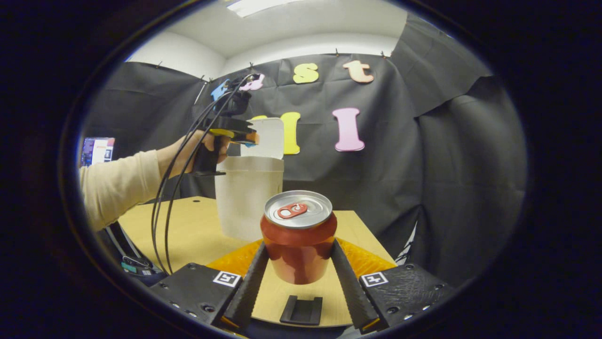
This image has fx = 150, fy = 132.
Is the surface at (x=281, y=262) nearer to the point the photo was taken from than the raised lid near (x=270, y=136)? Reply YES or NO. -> YES
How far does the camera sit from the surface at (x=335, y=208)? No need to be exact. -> 33 inches
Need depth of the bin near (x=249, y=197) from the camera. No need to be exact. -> 16 inches
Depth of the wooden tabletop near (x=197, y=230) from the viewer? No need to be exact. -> 16 inches
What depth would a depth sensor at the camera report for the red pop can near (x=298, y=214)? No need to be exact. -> 4 inches
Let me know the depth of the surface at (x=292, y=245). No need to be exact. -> 4 inches
